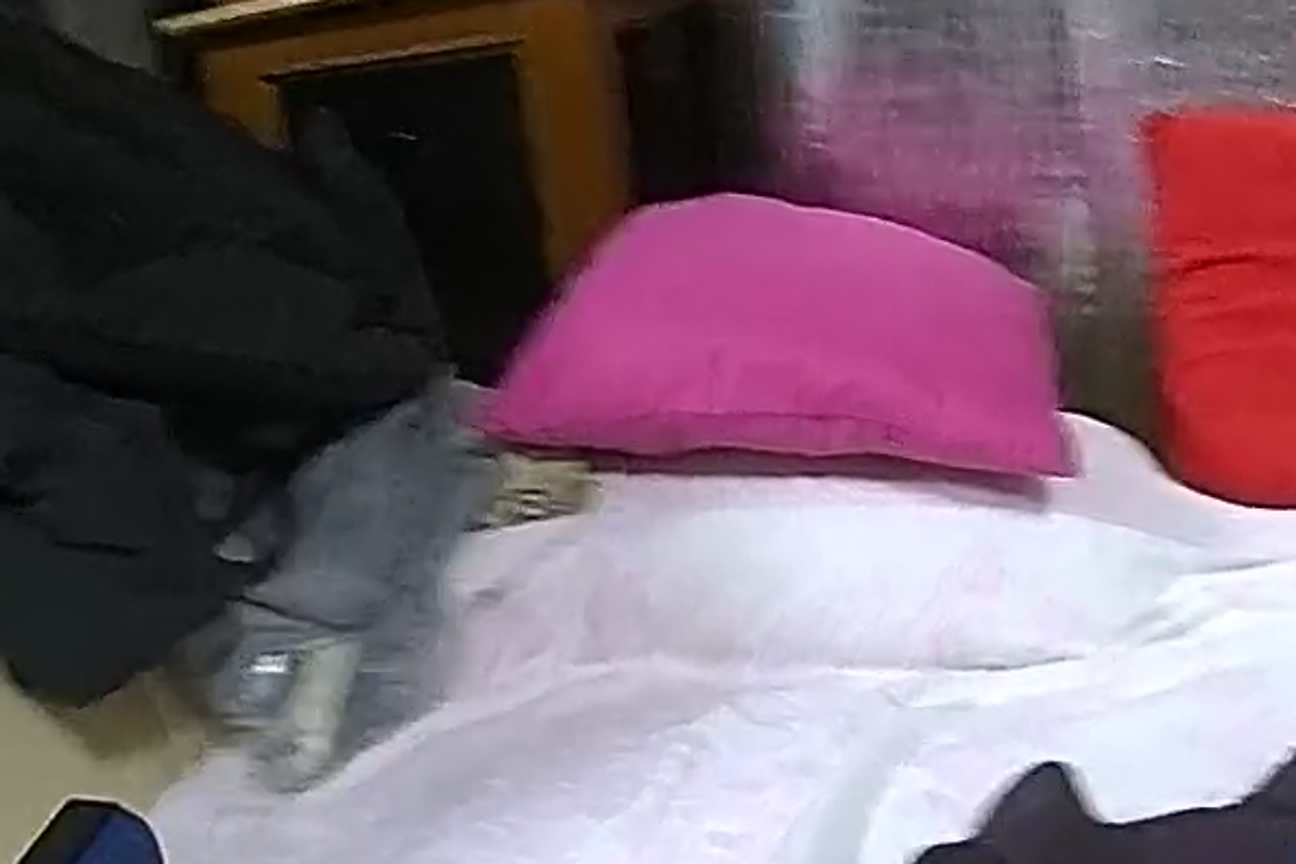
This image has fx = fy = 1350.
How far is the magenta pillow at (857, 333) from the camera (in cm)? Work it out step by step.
Physical size ≈ 37.9 cm
Edge pixels: (540, 318), (1050, 343)
Size in pixels = √((1050 − 540)² + (343 − 318)²) = 511 px
Distance from the camera = focal length × physical size ÷ size in pixels = 1350 × 37.9 ÷ 511 = 100.1 cm
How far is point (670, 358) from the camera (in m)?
0.90
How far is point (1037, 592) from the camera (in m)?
0.85
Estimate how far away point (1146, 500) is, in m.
0.93
